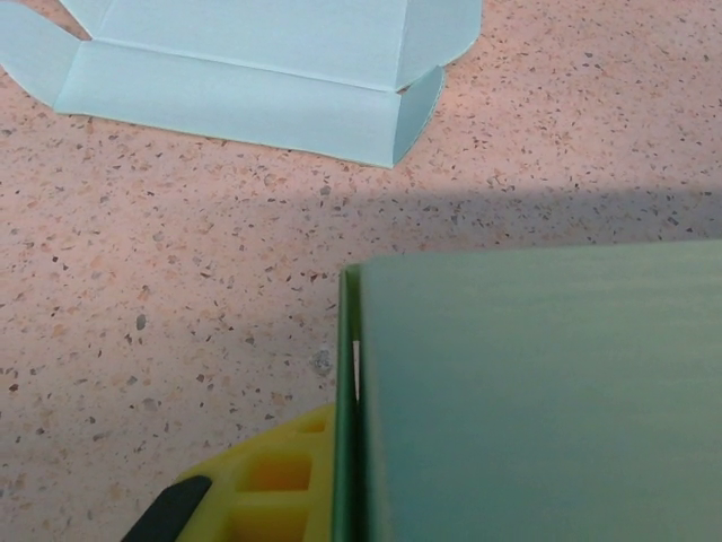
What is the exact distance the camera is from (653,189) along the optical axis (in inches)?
7.88

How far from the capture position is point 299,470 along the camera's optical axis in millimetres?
69

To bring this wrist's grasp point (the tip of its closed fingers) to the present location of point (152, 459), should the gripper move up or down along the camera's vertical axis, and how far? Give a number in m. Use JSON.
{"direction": "down", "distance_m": 0.023}

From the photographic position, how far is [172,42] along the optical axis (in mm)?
202

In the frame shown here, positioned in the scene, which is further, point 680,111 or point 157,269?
point 680,111

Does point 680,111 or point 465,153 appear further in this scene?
point 680,111

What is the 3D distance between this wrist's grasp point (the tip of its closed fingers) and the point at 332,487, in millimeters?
35

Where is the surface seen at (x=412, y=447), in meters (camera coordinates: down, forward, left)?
(0.017, 0.042, -0.005)

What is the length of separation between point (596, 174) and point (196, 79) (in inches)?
7.35

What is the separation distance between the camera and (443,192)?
187 millimetres

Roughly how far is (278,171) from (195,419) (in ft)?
0.33

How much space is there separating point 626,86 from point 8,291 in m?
0.29

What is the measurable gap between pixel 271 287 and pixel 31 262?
0.09 meters

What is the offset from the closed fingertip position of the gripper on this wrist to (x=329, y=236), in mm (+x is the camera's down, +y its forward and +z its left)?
(-47, 80, 13)

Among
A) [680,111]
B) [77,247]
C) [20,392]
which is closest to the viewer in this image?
[20,392]

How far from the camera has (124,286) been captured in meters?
0.16

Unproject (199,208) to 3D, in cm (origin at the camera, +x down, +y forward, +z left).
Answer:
(-2.4, 17.2, 6.4)

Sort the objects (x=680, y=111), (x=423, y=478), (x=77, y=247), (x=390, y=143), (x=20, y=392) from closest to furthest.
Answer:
1. (x=423, y=478)
2. (x=20, y=392)
3. (x=77, y=247)
4. (x=390, y=143)
5. (x=680, y=111)

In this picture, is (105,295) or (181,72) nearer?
(105,295)

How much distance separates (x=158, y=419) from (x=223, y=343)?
0.100 feet

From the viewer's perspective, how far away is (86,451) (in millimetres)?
132

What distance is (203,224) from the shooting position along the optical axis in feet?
0.56

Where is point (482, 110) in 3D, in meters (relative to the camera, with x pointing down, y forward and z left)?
(-0.077, 0.211, -0.058)

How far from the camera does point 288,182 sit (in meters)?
0.18

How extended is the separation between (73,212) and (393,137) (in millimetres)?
132

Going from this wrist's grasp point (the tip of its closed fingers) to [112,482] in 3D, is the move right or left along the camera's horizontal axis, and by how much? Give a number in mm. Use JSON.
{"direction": "left", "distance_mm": 75}

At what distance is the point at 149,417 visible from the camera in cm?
13.8
